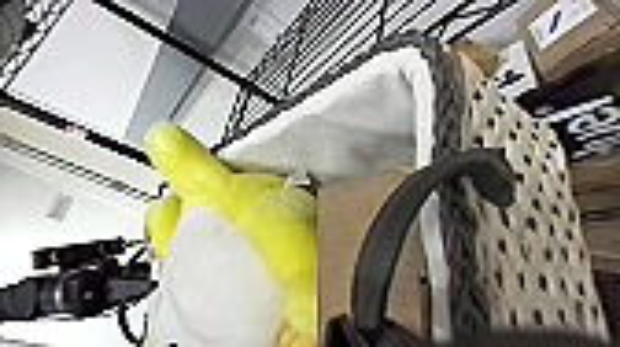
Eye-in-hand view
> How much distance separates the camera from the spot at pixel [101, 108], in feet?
roughly 4 ft
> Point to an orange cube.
no orange cube in this image
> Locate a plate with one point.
not visible
